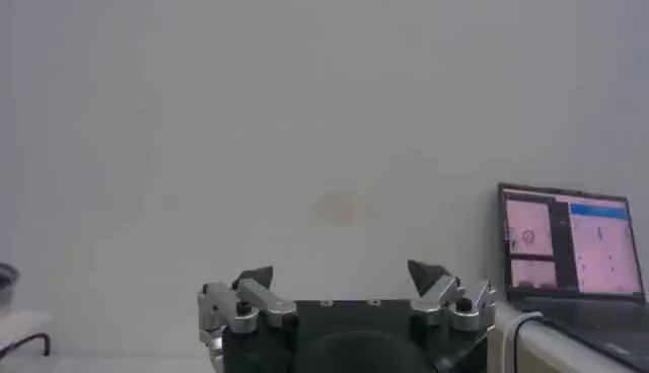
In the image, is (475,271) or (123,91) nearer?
(123,91)

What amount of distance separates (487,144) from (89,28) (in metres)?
0.84

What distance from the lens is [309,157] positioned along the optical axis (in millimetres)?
686

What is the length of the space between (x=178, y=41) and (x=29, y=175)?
369mm

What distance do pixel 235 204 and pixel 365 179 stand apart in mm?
268

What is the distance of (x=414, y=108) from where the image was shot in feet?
2.38

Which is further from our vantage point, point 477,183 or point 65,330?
point 477,183

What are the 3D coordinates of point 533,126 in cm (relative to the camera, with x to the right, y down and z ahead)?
(47.7, -15.5, 77.4)

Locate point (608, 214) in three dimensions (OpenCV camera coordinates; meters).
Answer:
(0.649, 0.049, 0.768)

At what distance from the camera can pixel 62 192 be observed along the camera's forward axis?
2.011 feet

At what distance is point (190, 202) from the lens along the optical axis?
25.49 inches

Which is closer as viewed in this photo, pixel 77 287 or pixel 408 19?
pixel 77 287

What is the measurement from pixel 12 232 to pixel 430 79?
86.5cm

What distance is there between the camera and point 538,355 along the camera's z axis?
1.592 ft

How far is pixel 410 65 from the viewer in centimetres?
72.7

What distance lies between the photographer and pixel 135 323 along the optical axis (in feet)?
2.06

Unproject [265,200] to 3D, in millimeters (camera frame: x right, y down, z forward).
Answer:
(-126, 14, 670)

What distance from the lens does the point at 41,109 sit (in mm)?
611

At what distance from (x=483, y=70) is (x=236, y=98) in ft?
1.80

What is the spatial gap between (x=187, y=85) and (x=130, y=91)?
0.344 ft

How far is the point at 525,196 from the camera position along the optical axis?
742mm
